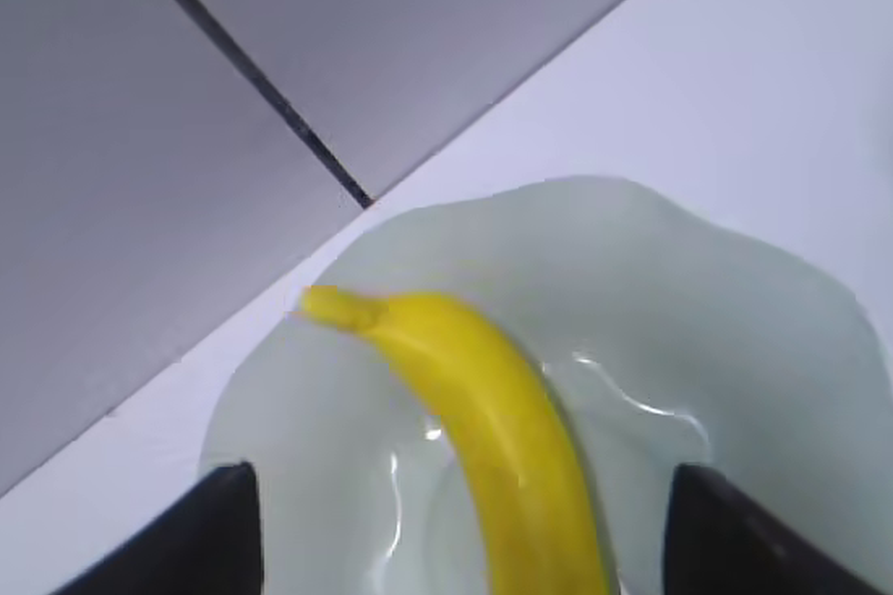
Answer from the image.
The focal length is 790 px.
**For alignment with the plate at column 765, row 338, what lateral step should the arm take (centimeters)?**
8.9 cm right

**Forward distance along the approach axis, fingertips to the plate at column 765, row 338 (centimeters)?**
Roughly 10.8 cm

